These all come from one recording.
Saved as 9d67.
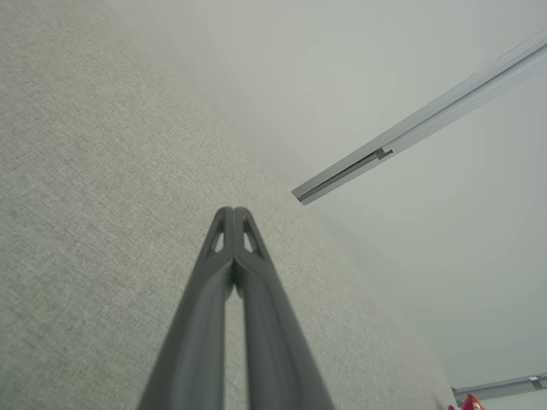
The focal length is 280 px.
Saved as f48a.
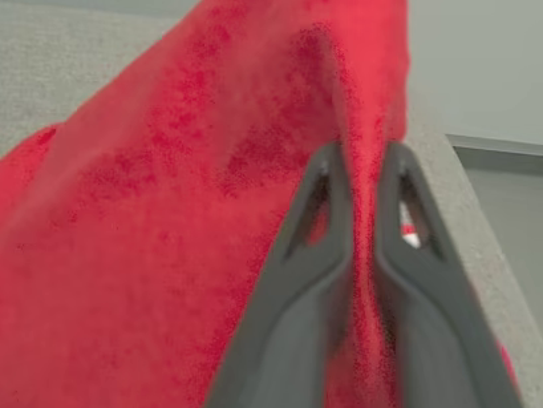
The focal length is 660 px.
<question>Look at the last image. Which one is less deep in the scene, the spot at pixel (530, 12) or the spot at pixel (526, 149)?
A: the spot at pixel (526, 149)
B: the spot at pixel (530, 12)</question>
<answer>B</answer>
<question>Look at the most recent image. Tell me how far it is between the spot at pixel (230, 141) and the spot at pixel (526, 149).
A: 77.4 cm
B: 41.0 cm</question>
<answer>A</answer>
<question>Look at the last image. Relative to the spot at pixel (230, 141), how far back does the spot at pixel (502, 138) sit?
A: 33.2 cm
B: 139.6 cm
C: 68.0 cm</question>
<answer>C</answer>
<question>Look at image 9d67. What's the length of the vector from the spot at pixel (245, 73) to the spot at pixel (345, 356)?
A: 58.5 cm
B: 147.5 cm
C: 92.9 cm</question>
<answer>A</answer>
